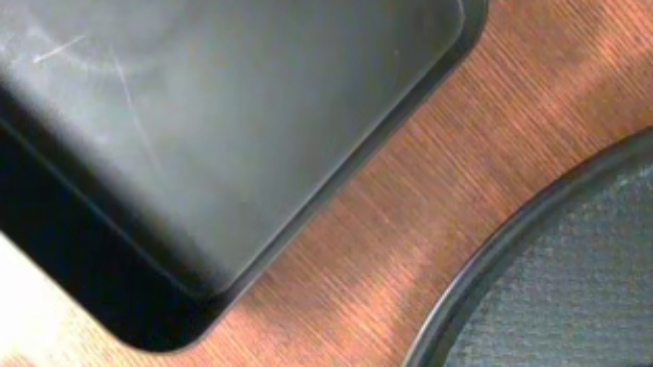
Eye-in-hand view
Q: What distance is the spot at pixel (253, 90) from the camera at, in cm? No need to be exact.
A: 28
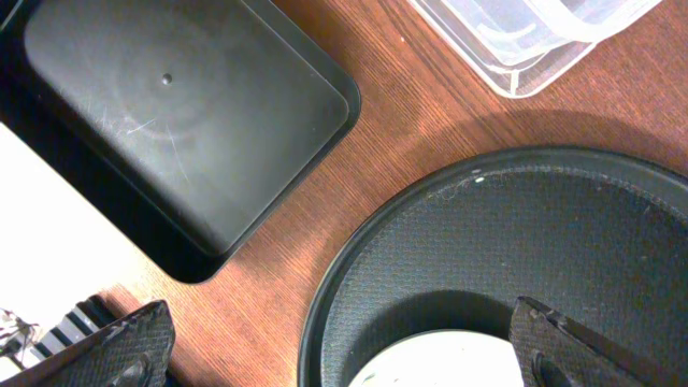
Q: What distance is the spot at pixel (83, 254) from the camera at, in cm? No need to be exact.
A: 29
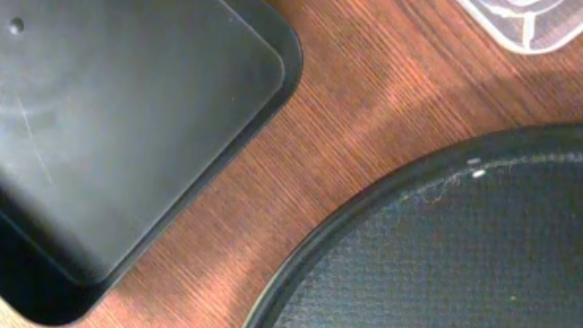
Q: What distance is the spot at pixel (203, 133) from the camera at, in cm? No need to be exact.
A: 27
